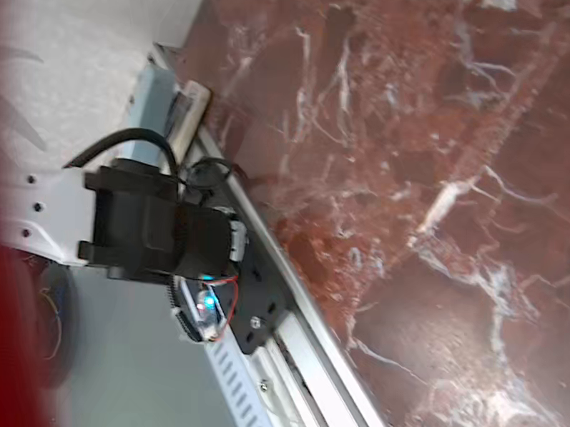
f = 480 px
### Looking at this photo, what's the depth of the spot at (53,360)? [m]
Looks like 0.74 m.

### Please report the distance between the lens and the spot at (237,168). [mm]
I'd estimate 483 mm.

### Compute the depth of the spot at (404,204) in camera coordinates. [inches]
14 in or so.

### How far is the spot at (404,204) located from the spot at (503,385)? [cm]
12 cm

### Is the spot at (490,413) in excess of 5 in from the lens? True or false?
True.

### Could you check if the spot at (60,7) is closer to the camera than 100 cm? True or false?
True.

